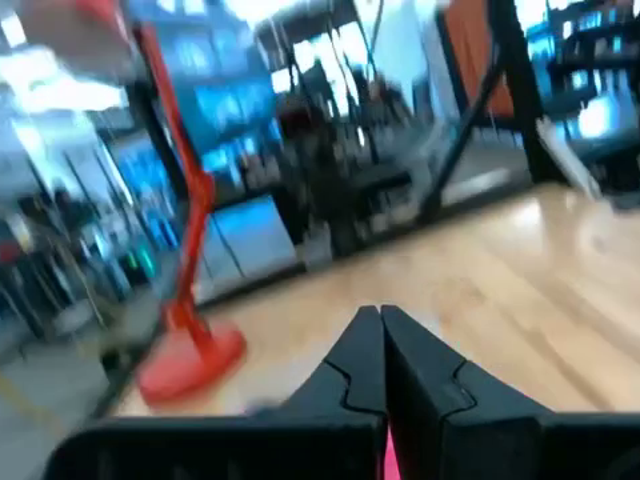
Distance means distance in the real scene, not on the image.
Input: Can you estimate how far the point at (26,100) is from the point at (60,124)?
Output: Around 32cm.
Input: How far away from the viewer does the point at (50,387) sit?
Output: It's 323cm away.
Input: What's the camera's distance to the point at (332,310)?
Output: 60cm or so.
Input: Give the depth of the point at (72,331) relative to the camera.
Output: Maybe 418cm.
